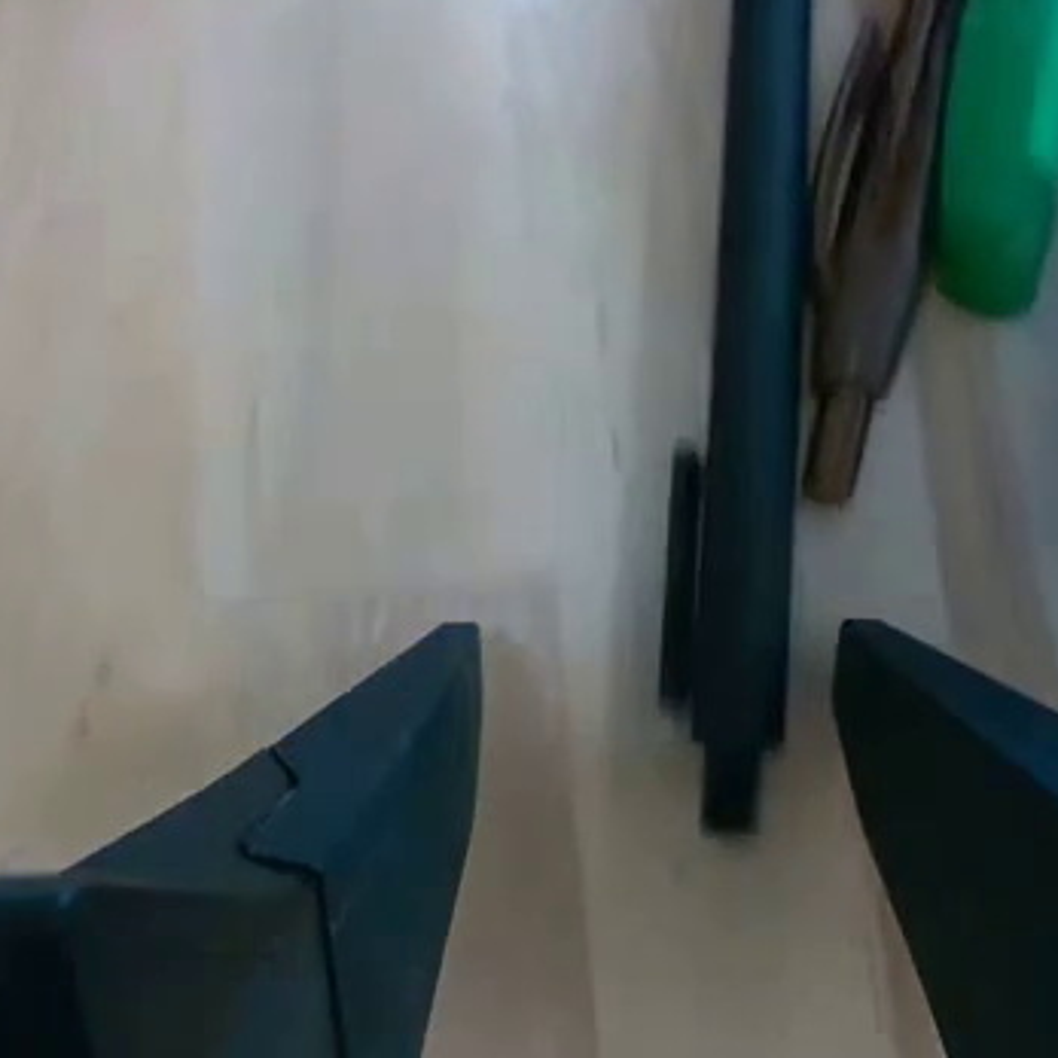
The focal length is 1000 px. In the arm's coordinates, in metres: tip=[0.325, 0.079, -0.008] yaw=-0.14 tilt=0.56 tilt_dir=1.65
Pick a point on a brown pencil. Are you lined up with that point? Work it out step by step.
Brown pencil: pixel (855, 266)
Where the gripper would land: (686, 678)
Offset right in the image ≈ 0.020 m
Offset up in the image ≈ 0.045 m
Image right, in the arm's axes = (cos(yaw), sin(yaw)) = (cos(-0.14), sin(-0.14)) = (0.990, -0.140)
Image up, in the arm's axes = (-sin(yaw), cos(yaw)) = (0.140, 0.990)
Move = offset right * image right + offset up * image up = 0.020 * (0.990, -0.140) + 0.045 * (0.140, 0.990) = (0.026, 0.042) m
Target = tip + move = (0.325, 0.079) + (0.026, 0.042) = (0.351, 0.121) m
Distance to move = sqrt(0.026^2 + 0.042^2) = 0.049 m
Lined up (within 0.02 m)? 0.049 >= 0.02, so no
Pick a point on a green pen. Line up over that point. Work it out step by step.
Green pen: pixel (1019, 144)
Where the gripper would land: (686, 678)
Offset right in the image ≈ 0.036 m
Offset up in the image ≈ 0.054 m
Image right, in the arm's axes = (cos(yaw), sin(yaw)) = (cos(-0.14), sin(-0.14)) = (0.990, -0.140)
Image up, in the arm's axes = (-sin(yaw), cos(yaw)) = (0.140, 0.990)
Move = offset right * image right + offset up * image up = 0.036 * (0.990, -0.140) + 0.054 * (0.140, 0.990) = (0.043, 0.048) m
Target = tip + move = (0.325, 0.079) + (0.043, 0.048) = (0.368, 0.127) m
Distance to move = sqrt(0.043^2 + 0.048^2) = 0.064 m
Lined up already (within 0.02 m)? 0.064 >= 0.02, so no
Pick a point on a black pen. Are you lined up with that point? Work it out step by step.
Black pen: pixel (766, 355)
Where the gripper would land: (686, 678)
Offset right in the image ≈ 0.009 m
Offset up in the image ≈ 0.035 m
Image right, in the arm's axes = (cos(yaw), sin(yaw)) = (cos(-0.14), sin(-0.14)) = (0.990, -0.140)
Image up, in the arm's axes = (-sin(yaw), cos(yaw)) = (0.140, 0.990)
Move = offset right * image right + offset up * image up = 0.009 * (0.990, -0.140) + 0.035 * (0.140, 0.990) = (0.014, 0.033) m
Target = tip + move = (0.325, 0.079) + (0.014, 0.033) = (0.339, 0.112) m
Distance to move = sqrt(0.014^2 + 0.033^2) = 0.036 m
Lined up (within 0.02 m)? 0.036 >= 0.02, so no
